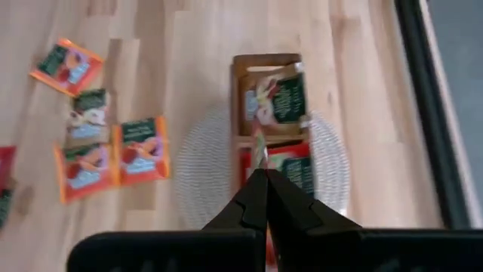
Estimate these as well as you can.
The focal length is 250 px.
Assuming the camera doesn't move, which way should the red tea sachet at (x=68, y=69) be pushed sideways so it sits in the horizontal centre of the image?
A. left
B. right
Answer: B. right
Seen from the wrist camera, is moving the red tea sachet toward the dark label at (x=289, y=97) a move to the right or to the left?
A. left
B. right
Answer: B. right
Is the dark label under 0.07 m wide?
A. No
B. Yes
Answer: B. Yes
